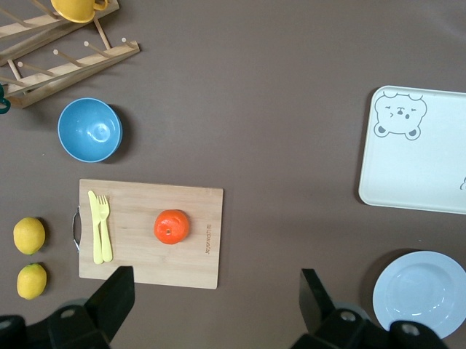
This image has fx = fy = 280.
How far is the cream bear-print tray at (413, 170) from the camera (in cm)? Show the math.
Physical span ≈ 26.4 cm
Edge pixels: (411, 208), (423, 89)
Apparent span = √((423 − 411)² + (208 − 89)²) = 120 px
Depth = focal length × physical span ÷ apparent span = 280 × 26.4 ÷ 120 = 61.6 cm
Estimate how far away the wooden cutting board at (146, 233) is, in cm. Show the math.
Physical span ≈ 32.4 cm
Edge pixels: (82, 229), (220, 239)
Apparent span = √((220 − 82)² + (239 − 229)²) = 138 px
Depth = focal length × physical span ÷ apparent span = 280 × 32.4 ÷ 138 = 65.7 cm
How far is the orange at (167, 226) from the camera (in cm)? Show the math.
Physical span ≈ 7.3 cm
Edge pixels: (153, 226), (188, 226)
Apparent span = 188 − 153 = 35 px
Depth = focal length × physical span ÷ apparent span = 280 × 7.3 ÷ 35 = 58.4 cm
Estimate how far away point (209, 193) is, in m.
0.637
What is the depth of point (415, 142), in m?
0.623
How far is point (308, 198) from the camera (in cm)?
64.6
